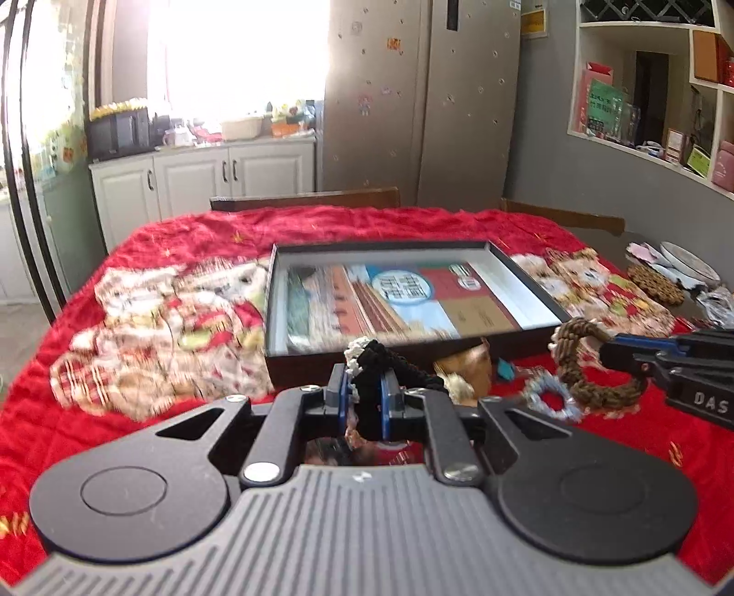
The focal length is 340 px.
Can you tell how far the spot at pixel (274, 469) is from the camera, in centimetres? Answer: 6.1cm.
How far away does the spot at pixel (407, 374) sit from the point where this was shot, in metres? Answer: It's 0.145m away.
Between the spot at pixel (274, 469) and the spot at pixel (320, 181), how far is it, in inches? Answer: roughly 59.7in
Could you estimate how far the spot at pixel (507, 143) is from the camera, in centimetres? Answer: About 147.5cm.
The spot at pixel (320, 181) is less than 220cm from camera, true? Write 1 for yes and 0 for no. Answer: 1
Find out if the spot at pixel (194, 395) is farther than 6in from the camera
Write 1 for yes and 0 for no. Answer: 1
